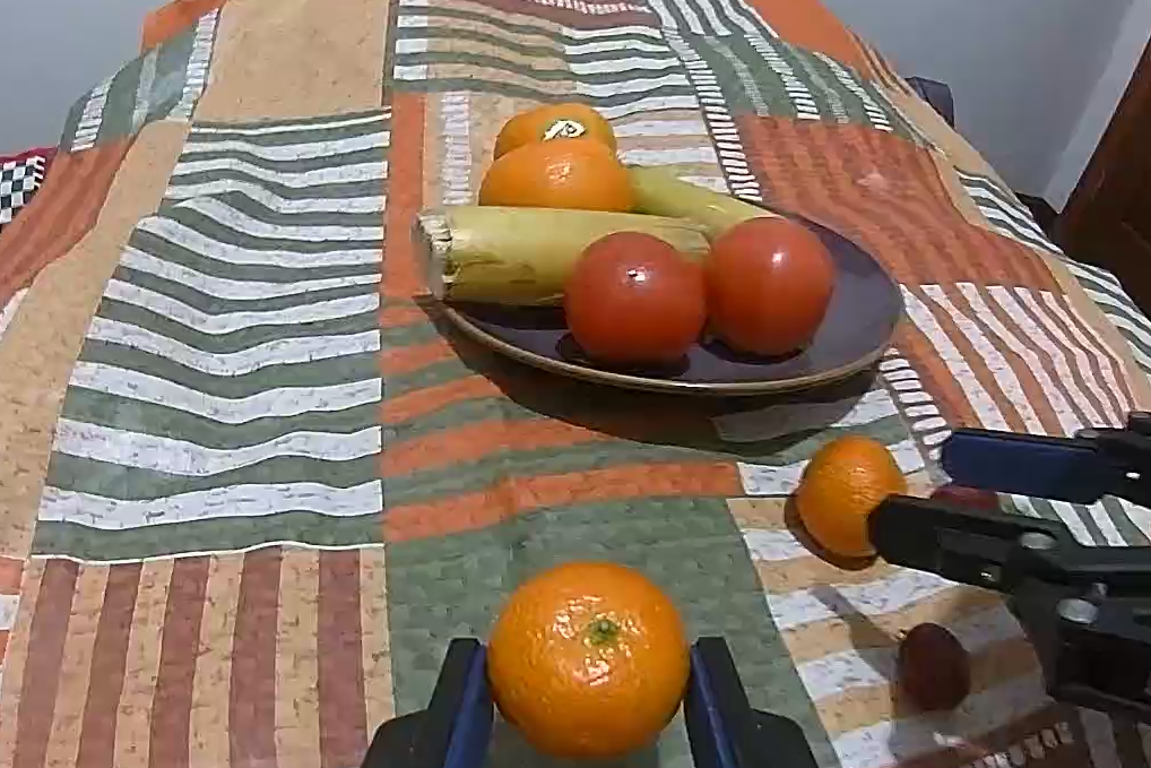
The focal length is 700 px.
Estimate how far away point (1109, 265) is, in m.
1.61
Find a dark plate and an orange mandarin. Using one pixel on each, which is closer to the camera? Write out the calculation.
Dark plate: pixel (863, 320), depth ~ 26.4 cm
Orange mandarin: pixel (588, 659), depth ~ 10.4 cm
Depths: 10.4 < 26.4
Answer: orange mandarin
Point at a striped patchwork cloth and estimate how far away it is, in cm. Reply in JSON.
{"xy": [230, 388], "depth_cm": 23.7}
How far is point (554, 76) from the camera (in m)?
0.40
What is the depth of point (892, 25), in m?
1.24
